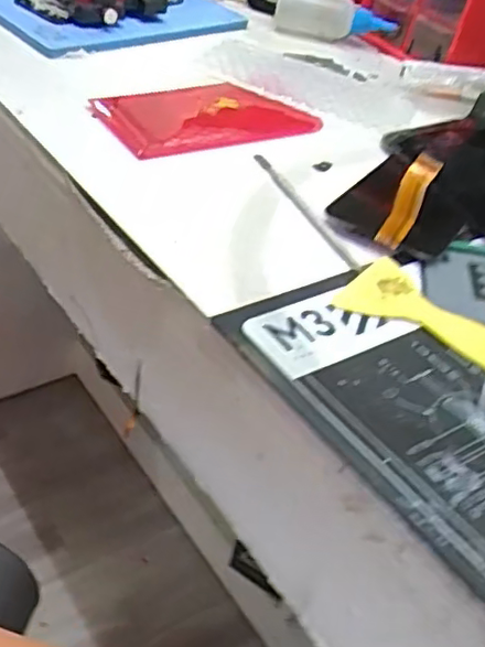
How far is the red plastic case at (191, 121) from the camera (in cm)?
51.6
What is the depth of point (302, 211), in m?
0.42
